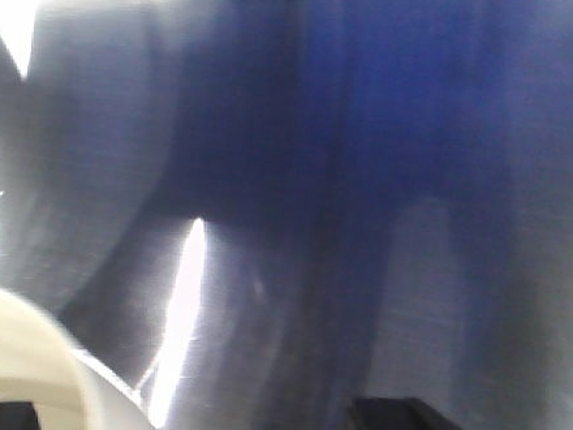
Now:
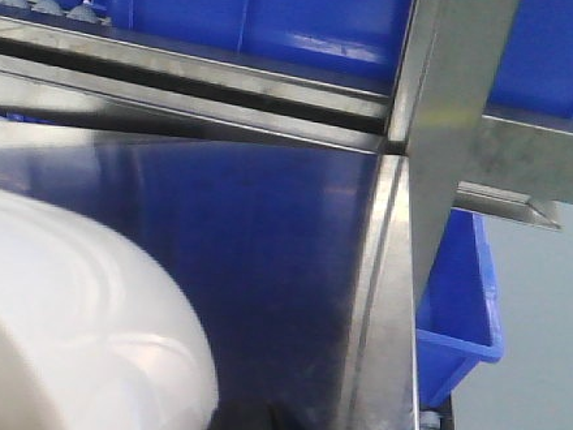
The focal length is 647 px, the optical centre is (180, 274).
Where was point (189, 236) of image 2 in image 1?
[493, 183]
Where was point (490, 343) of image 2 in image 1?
out of view
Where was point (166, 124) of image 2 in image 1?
out of view
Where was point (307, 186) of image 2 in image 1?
out of view
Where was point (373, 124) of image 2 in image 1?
out of view
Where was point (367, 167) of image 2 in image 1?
out of view
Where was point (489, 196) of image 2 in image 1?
out of view
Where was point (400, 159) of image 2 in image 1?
out of view
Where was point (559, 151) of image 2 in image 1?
out of view
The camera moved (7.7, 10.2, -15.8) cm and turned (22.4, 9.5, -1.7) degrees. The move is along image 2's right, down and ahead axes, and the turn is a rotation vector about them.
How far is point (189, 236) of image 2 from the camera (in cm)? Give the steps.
Match in image 1: (493, 183)
Lens distortion: small
With the camera's turn undone = (493, 183) rotated by (-22.4, -9.5, 1.7) degrees = (373, 446)
Shift in y = 446 − 236 = 210 px
Pixels from centre = 446 − 274 = 172 px
Depth = (focal length × move down − pixels from centre × move ahead) ÷ shift = (647 × 10.2 − 172 × (-15.8)) ÷ 210 = (6599.4 − (-2717.6)) ÷ 210 = 9317 ÷ 210 = 44.4 cm
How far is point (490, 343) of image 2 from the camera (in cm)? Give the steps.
Match in image 1: out of view, so can't triangulate
Estimated depth ≈ 88.1 cm
